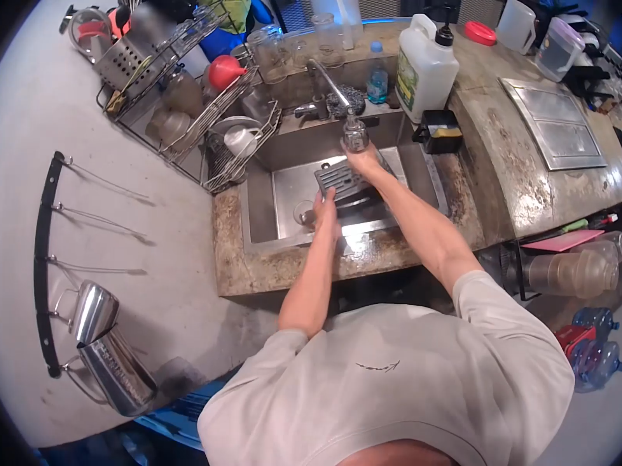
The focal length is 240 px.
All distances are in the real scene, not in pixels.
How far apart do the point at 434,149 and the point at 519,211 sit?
0.304 m

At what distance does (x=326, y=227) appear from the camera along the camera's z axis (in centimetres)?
51.7

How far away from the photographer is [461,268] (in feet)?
0.911

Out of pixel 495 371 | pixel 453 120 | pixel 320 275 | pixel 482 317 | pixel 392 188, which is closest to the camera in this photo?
pixel 495 371

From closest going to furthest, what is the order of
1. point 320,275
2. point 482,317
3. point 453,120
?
point 482,317 → point 320,275 → point 453,120

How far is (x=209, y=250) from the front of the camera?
2.255ft

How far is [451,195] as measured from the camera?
1.906 ft

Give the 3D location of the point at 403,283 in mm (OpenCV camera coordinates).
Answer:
(526, 290, 1271)

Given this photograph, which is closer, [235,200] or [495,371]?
[495,371]

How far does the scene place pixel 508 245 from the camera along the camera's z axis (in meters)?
0.436

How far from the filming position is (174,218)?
0.546 meters

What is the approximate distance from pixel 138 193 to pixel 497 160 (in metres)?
0.817

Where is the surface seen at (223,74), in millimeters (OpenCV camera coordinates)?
(-219, -379, 456)

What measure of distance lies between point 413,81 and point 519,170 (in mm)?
353

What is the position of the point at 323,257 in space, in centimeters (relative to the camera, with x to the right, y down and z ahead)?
(2.6, 4.9, 48.9)

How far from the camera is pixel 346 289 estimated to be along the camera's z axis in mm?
1294

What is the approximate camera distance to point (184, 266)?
1.846 feet

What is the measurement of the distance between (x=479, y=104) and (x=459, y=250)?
17.62 inches

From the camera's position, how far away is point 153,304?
1.392ft

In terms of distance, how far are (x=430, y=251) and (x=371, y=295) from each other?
99.8cm

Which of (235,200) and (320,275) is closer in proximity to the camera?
(320,275)

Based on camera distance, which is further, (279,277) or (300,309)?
(279,277)

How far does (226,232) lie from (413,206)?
554 millimetres
